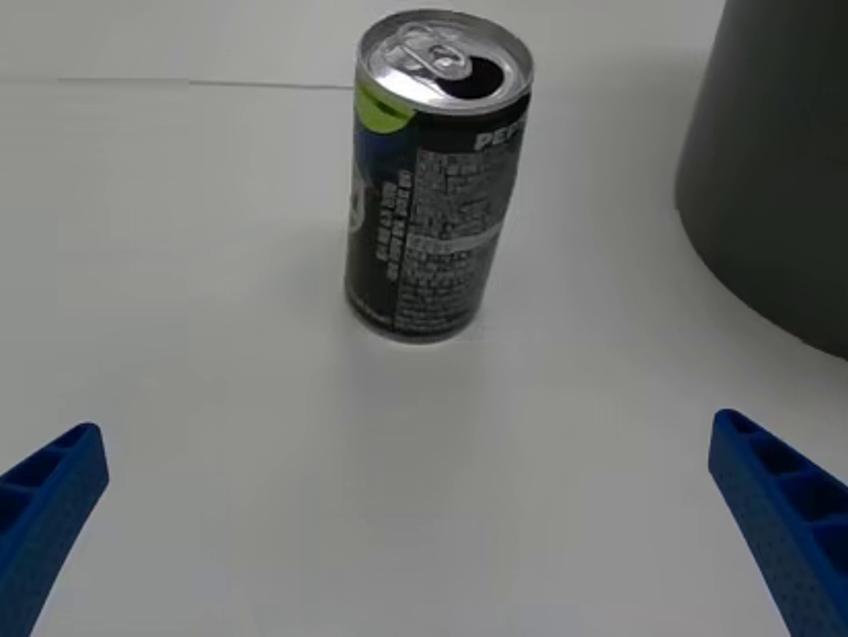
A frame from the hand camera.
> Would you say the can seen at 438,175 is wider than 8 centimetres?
No
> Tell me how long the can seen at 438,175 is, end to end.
Around 11.4 centimetres
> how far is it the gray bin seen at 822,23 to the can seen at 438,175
Around 12.9 centimetres
